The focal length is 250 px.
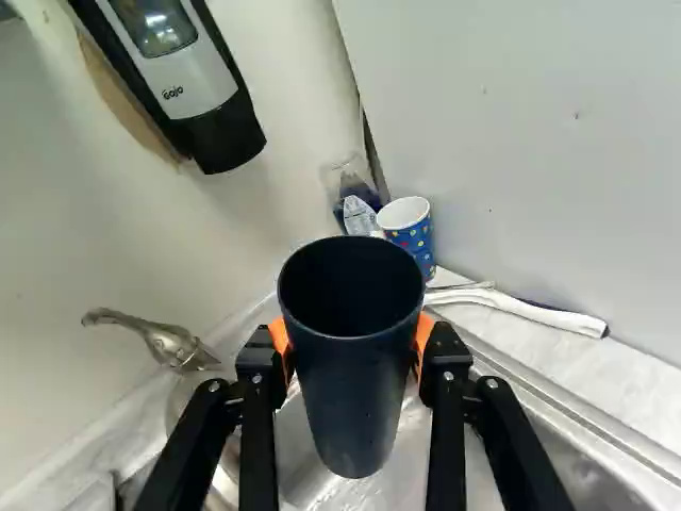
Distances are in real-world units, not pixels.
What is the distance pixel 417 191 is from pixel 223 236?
32.5 centimetres

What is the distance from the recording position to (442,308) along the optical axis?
0.42 meters

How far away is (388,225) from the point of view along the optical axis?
0.41 meters

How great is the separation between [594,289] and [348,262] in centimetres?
30.7

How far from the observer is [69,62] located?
252mm

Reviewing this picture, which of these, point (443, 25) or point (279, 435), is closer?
point (443, 25)

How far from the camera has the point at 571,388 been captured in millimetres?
284

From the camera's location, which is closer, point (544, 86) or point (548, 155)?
point (544, 86)

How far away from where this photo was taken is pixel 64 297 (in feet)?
1.03

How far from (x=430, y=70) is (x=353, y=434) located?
14.06 inches

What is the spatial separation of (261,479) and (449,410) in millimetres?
76

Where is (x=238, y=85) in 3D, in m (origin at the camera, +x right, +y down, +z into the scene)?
(-0.122, -0.196, 0.275)

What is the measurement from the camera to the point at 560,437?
0.26 meters

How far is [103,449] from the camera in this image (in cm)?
38.3

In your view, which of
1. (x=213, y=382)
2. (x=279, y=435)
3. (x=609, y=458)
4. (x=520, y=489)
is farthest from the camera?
(x=279, y=435)

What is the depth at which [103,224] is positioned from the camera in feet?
1.04

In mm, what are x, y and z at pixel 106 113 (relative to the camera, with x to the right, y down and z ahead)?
(-281, -175, 285)
